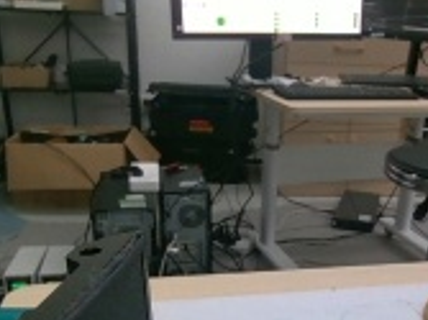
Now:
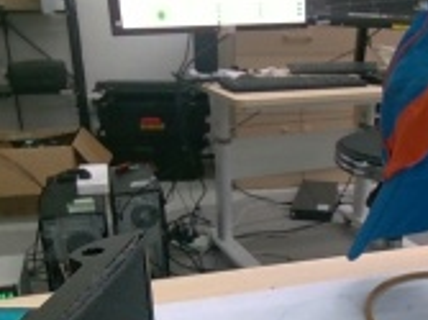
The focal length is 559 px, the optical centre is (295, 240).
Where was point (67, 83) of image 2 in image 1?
[122, 83]
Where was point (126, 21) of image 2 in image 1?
[187, 26]
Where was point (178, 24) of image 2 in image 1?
[236, 30]
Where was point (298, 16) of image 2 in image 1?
[354, 28]
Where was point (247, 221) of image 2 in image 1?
[288, 227]
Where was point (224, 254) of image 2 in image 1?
[265, 258]
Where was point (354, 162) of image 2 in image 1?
[403, 174]
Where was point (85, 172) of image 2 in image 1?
[138, 170]
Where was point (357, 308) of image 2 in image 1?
[416, 313]
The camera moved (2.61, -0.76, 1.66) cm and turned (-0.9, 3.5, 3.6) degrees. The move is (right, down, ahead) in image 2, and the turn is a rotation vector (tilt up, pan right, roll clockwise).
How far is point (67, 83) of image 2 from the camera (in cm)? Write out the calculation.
In image 1: (122, 83)
Lens distortion: small
With the camera's turn undone = (122, 83) rotated by (0.9, -3.5, -3.6) degrees = (73, 83)
Parallax in x = 73 − 67 = 6 px, too small to triangulate
Estimated depth ≈ 287.2 cm
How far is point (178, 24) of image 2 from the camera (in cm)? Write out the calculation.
In image 1: (236, 30)
Lens distortion: small
With the camera's turn undone = (236, 30) rotated by (0.9, -3.5, -3.6) degrees = (187, 23)
Parallax in x = 187 − 178 = 9 px, too small to triangulate
Estimated depth ≈ 166.1 cm
